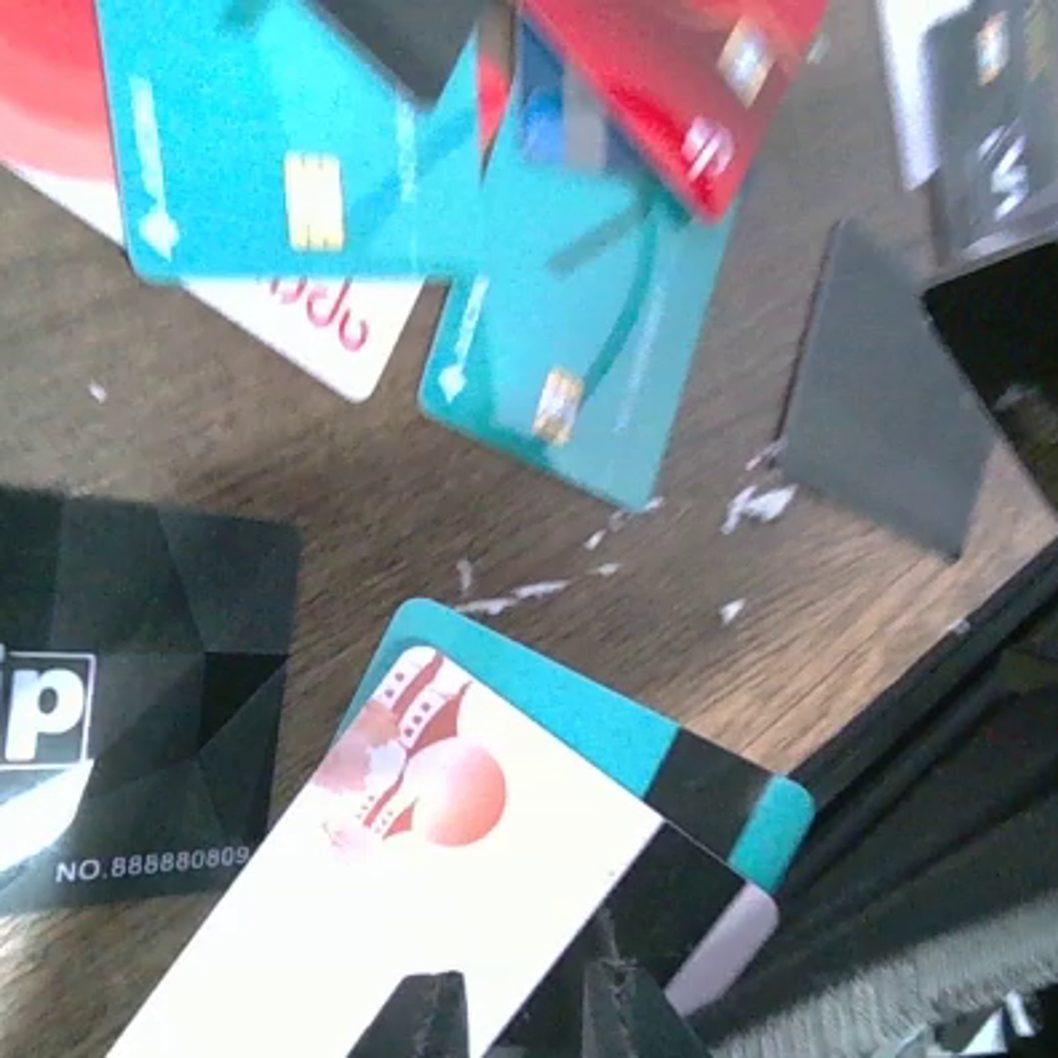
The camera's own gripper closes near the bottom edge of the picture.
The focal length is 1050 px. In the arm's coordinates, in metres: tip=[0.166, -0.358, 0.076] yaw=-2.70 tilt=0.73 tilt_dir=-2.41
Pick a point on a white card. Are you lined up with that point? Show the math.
White card: pixel (33, 105)
Going straight down, the gripper lands at: (322, 891)
Gap right in the picture ≈ -0.013 m
Gap up in the picture ≈ 0.089 m
Picture right, in the arm's axes = (cos(yaw), sin(yaw)) = (cos(-2.70), sin(-2.70)) = (-0.904, -0.427)
Picture up, in the arm's axes = (-sin(yaw), cos(yaw)) = (0.427, -0.904)
Move = gap right × picture right + gap up × picture up = -0.013 × (-0.904, -0.427) + 0.089 × (0.427, -0.904) = (0.050, -0.075) m
New position = tip + move = (0.166, -0.358) + (0.050, -0.075) = (0.216, -0.433) m
Length of the move = √(0.050² + (-0.075)²) = 0.090 m
Lined up (within 0.02 m)? 0.090 ≥ 0.02, so no
